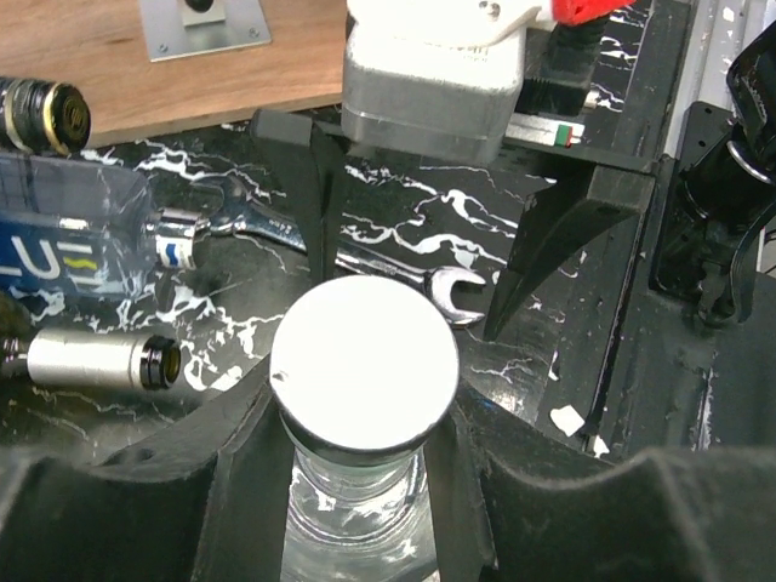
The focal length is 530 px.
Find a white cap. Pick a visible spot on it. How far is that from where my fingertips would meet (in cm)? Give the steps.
Where the fingertips would meet: pixel (359, 358), depth ≈ 14.9 cm
White cap: pixel (364, 354), depth ≈ 9.9 cm
Ahead = object depth - fingertip depth = 9.9 - 14.9 = -5.0 cm
Right of the fingertips ≈ 0.2 cm
Down from the fingertips ≈ -0.7 cm
Total distance = √(ahead² + right² + down²) = √((-5.0)² + 0.2² + (-0.7)²) = 5.1 cm
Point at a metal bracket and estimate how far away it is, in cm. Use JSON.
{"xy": [175, 41], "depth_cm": 42.7}
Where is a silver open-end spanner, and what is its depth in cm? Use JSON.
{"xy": [243, 217], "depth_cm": 37.5}
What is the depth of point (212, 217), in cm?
37.3
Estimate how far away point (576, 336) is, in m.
0.366
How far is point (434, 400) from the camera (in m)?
0.096
